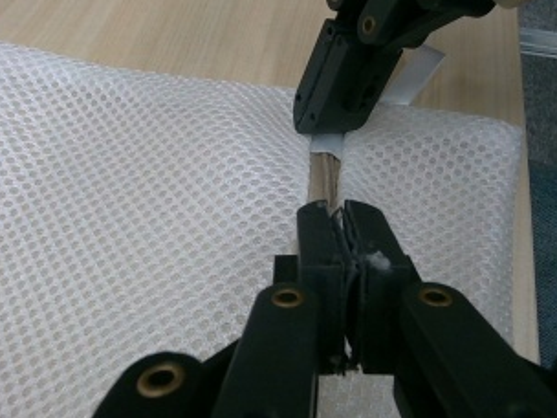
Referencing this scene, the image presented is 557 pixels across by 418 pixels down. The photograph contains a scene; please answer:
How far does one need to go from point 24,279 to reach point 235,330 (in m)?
0.07

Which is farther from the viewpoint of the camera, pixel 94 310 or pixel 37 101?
pixel 37 101

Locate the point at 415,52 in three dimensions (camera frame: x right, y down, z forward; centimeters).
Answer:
(5.3, -6.1, 15.1)

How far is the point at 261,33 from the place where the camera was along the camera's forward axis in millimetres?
189

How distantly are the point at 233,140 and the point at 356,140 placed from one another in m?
0.05

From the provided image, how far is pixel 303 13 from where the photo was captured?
19.5 centimetres

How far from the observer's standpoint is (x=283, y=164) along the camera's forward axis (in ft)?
0.48

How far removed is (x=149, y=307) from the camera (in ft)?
0.43

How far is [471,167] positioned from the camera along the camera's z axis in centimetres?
13.4

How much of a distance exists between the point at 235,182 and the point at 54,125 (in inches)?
3.07

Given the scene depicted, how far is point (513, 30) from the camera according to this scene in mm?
175

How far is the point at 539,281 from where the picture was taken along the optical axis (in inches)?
6.88

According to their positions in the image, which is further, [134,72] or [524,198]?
[134,72]

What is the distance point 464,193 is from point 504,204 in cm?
1.4

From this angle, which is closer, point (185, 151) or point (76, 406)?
point (76, 406)

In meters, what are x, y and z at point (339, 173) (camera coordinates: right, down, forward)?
(0.022, -0.013, 0.144)

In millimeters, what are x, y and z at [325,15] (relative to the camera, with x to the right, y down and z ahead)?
(23, -95, 194)

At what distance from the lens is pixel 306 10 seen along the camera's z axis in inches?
7.72

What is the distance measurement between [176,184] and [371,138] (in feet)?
0.24

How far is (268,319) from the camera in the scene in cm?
6.3

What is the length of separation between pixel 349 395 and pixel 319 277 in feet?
0.16

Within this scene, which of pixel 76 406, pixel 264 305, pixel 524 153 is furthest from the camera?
pixel 524 153

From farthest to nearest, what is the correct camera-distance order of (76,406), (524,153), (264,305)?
(524,153) > (76,406) > (264,305)
